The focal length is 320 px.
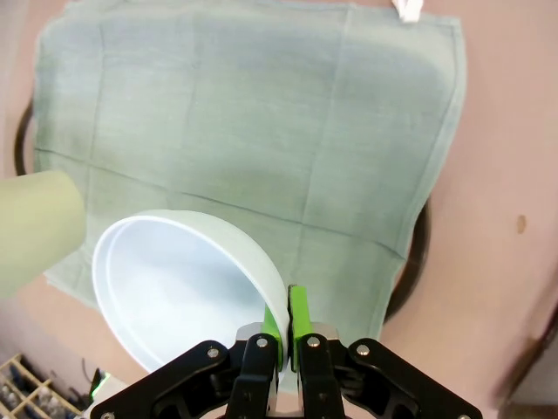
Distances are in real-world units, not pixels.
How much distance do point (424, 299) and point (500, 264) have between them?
0.07m

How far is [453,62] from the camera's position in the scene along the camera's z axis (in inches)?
6.91

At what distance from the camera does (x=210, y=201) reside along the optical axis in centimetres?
25.3

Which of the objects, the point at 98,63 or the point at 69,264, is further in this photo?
the point at 69,264

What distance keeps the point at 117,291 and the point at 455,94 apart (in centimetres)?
23.5

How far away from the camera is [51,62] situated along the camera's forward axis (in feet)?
0.80

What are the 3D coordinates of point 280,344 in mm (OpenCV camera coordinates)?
(0, 46, 108)

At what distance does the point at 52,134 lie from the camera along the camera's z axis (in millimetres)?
276

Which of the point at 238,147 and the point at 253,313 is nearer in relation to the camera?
the point at 253,313

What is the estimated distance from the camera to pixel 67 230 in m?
0.18

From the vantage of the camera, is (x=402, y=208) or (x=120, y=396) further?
(x=402, y=208)

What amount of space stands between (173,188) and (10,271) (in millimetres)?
151

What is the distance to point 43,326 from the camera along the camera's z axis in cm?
39.0

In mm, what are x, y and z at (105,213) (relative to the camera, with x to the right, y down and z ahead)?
(-174, -3, 283)

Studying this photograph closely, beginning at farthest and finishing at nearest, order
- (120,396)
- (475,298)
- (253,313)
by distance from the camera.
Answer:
1. (475,298)
2. (253,313)
3. (120,396)

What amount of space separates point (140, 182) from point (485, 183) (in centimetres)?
28.9

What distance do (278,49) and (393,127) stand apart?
97 millimetres

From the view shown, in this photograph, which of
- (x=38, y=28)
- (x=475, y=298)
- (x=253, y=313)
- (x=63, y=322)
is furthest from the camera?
(x=63, y=322)

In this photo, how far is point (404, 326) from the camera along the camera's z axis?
251 mm

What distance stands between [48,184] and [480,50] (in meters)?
0.33

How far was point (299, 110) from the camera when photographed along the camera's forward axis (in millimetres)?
220

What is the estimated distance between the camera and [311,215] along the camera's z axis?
0.24 m

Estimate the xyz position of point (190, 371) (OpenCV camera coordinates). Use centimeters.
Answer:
(-2.8, 4.9, 8.9)
